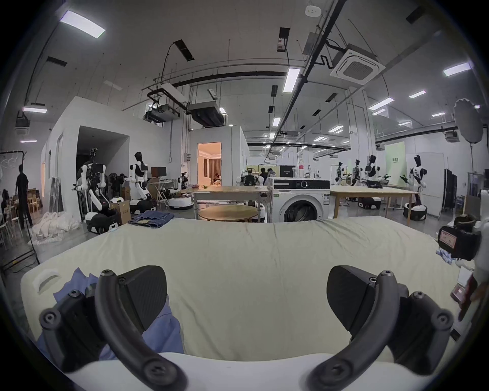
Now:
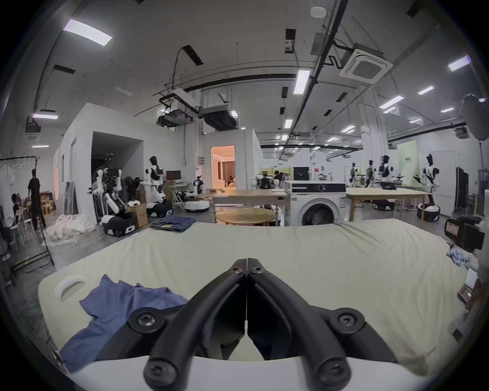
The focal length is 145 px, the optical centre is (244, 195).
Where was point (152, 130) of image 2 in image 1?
[139, 126]
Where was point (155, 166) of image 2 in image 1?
[140, 162]
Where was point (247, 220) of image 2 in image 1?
[229, 217]
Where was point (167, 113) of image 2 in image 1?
[155, 108]
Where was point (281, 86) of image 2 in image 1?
[271, 84]
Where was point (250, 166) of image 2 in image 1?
[237, 163]
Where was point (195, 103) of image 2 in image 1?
[184, 99]
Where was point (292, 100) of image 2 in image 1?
[281, 99]
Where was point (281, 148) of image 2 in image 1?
[268, 146]
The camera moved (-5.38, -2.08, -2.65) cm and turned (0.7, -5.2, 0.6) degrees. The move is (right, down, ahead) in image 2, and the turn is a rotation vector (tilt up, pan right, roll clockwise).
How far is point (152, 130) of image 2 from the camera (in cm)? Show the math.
Same point in image 1: (139, 126)
Lens distortion: too large to triangulate
Depth by eye: about 418.8 cm
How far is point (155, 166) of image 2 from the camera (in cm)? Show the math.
Same point in image 1: (140, 162)
Lens distortion: too large to triangulate
Depth by eye: about 315.8 cm
